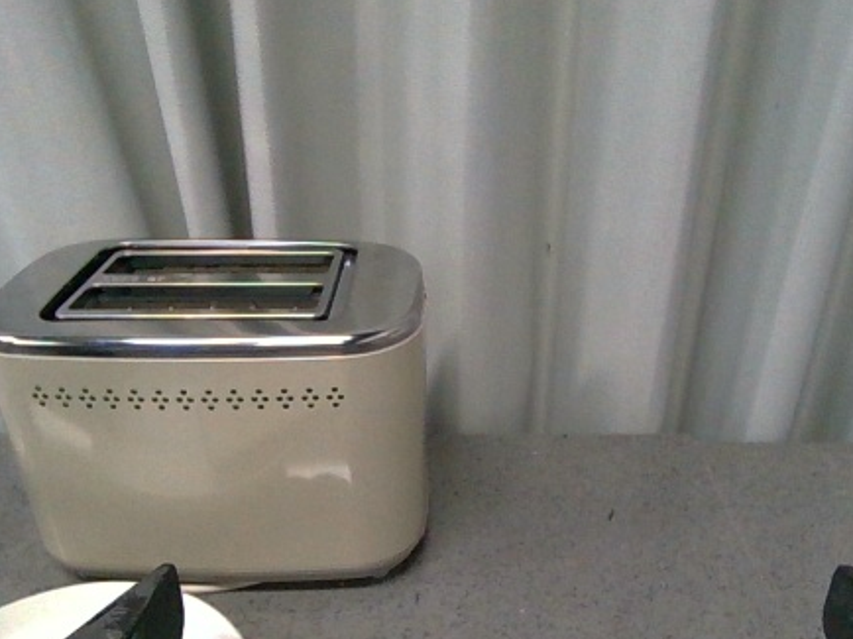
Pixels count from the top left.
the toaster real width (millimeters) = 235
